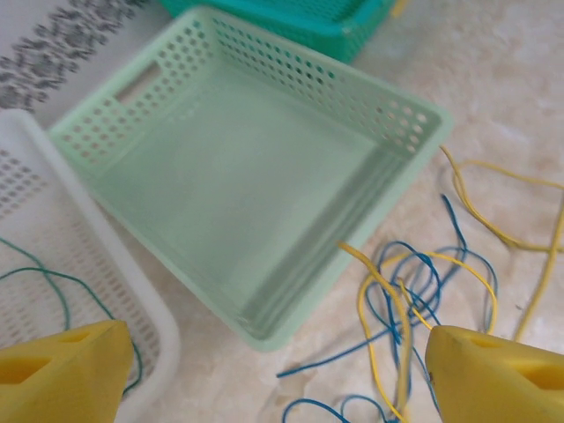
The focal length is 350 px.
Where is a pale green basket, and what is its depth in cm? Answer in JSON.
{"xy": [243, 152], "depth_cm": 41.4}
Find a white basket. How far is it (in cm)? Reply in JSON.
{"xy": [49, 216], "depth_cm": 41.6}
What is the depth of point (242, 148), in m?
0.42
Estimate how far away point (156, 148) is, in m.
0.44
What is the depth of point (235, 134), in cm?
42.7
